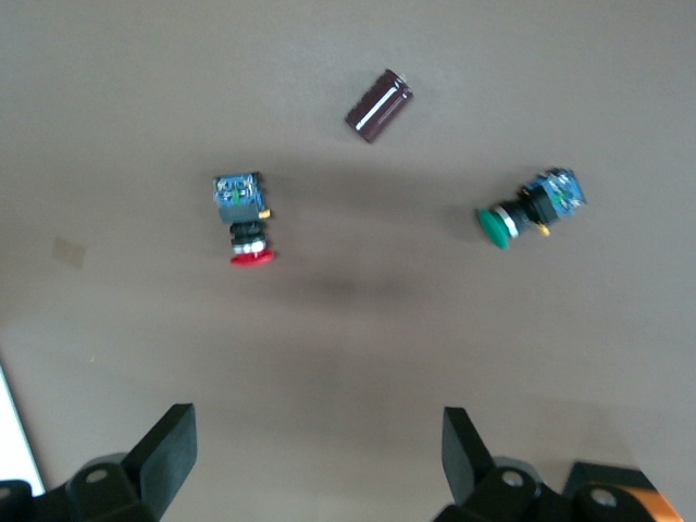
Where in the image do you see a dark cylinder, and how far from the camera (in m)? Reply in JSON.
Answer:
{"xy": [380, 106], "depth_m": 0.321}

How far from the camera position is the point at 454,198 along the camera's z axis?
368 mm

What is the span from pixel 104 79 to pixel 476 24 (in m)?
0.304

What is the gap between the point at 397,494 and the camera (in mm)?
474

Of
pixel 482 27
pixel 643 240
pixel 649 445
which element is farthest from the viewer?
pixel 649 445

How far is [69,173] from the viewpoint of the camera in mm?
370

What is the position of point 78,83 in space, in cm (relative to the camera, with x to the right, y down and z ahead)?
(-22.6, -14.9, 34.6)

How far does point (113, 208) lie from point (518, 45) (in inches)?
14.61

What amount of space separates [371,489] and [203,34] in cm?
48.2

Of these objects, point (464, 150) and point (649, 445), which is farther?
point (649, 445)

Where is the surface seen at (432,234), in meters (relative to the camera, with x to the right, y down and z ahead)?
(0.073, -0.025, 0.379)

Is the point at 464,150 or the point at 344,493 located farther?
the point at 344,493

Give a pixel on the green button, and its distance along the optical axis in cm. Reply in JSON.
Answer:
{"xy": [530, 208], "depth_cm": 34.6}

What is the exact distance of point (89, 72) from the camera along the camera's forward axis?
34.3cm

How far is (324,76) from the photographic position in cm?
34.0

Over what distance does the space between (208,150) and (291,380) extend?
23.6cm

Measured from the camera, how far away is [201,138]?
1.176 feet

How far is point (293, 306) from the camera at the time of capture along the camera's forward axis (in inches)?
15.93

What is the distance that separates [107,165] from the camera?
14.46 inches
